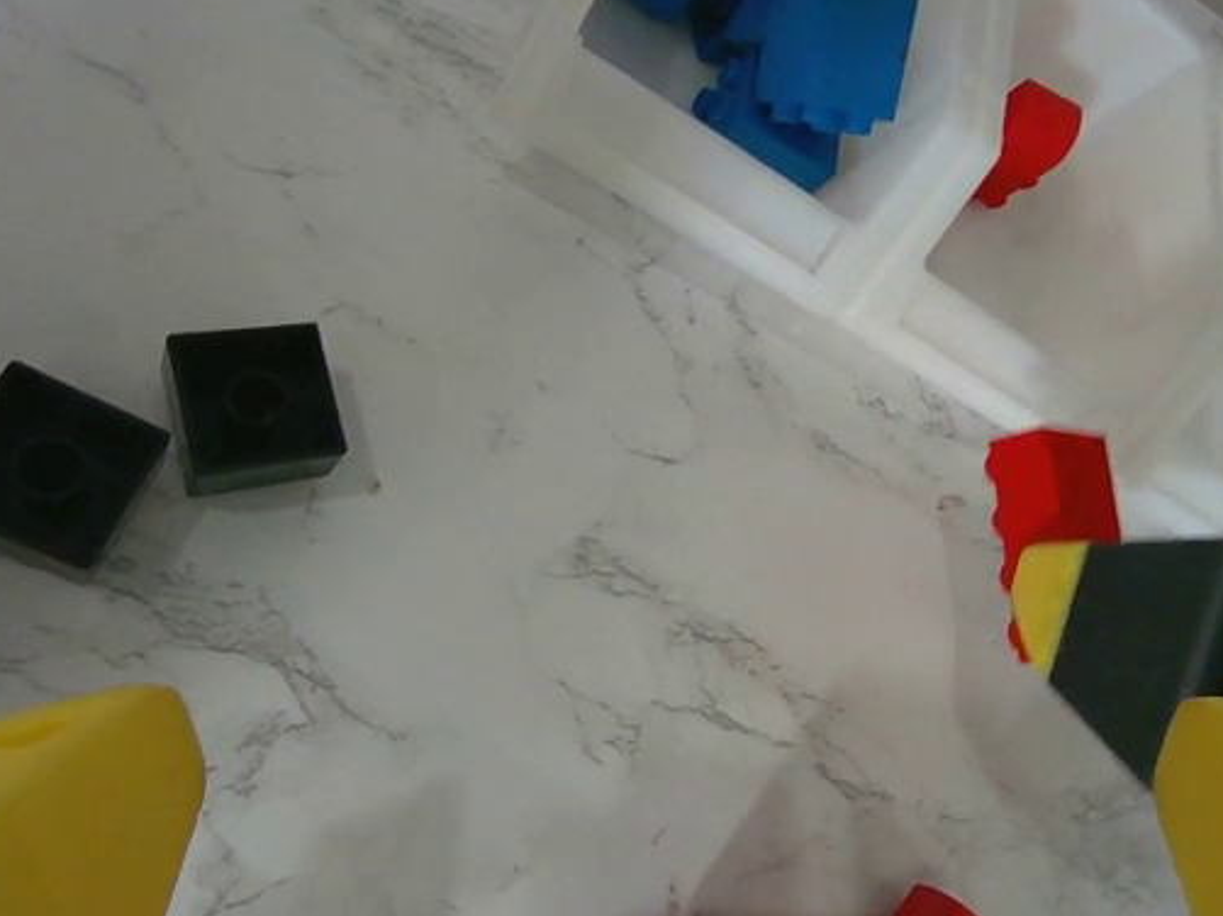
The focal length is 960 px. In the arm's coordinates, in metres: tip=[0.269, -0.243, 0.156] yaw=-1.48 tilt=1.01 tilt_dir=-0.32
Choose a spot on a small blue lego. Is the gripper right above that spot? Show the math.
Small blue lego: at (802, 154)
Going straight down, the gripper lands at: (327, 777)
Gap right in the picture ~ 0.112 m
Gap up in the picture ~ 0.190 m
Picture right, in the arm's axes = (cos(yaw), sin(yaw)) = (cos(-1.48), sin(-1.48)) = (0.091, -0.996)
Picture up, in the arm's axes = (-sin(yaw), cos(yaw)) = (0.996, 0.091)
Move = gap right * picture right + gap up * picture up = 0.112 * (0.091, -0.996) + 0.190 * (0.996, 0.091) = (0.199, -0.094) m
Goal = tip + move = (0.269, -0.243) + (0.199, -0.094) = (0.468, -0.337) m
Length of the move = sqrt(0.199**2 + (-0.094)**2) = 0.220 m
Lined up (within 0.02 m)? 0.220 >= 0.02, so no
